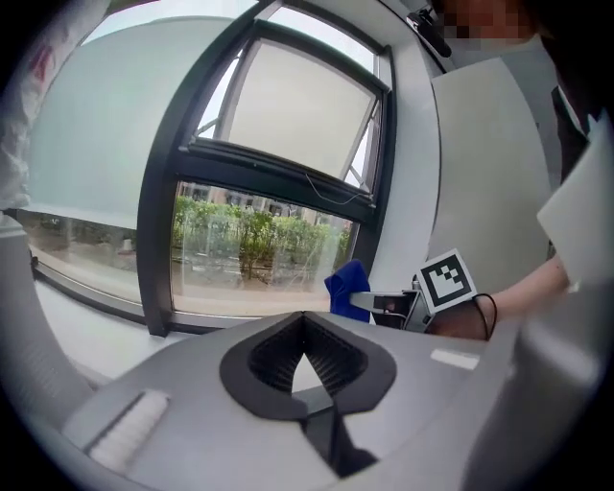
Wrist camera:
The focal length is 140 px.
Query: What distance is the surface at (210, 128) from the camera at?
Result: 48.4 cm.
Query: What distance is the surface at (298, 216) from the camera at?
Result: 67.7 cm.
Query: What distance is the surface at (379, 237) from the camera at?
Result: 68.4 cm.
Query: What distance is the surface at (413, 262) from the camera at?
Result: 50.6 cm.
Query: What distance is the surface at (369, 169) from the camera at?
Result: 69.4 cm.
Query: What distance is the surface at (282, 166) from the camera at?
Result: 46.9 cm.
